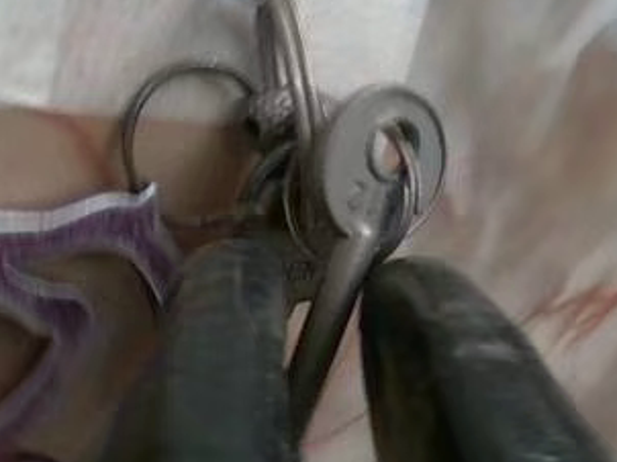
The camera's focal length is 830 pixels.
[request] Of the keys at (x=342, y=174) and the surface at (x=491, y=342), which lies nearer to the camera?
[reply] surface at (x=491, y=342)
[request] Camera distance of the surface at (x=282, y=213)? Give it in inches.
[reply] 4.7
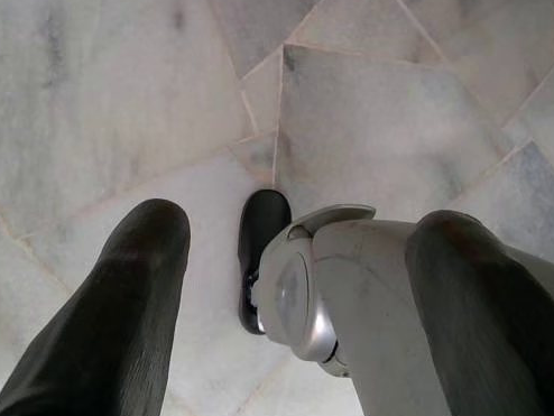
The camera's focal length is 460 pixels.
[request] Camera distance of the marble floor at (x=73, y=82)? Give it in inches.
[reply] 24.2
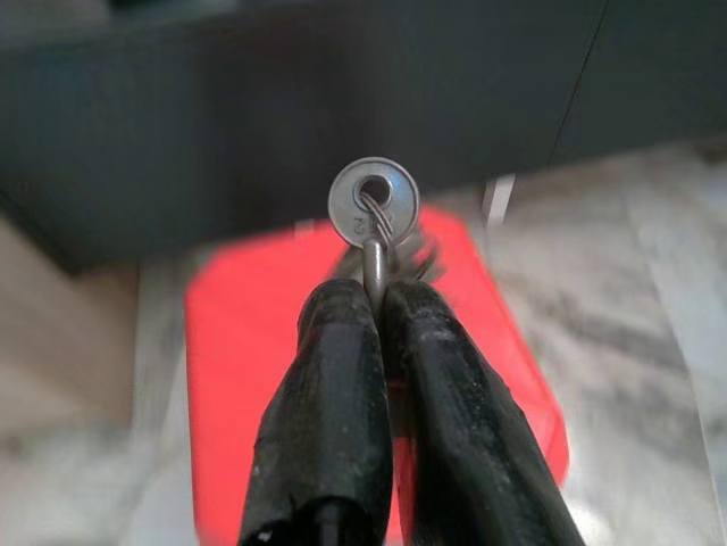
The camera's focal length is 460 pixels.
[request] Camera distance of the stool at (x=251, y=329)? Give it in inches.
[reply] 15.1
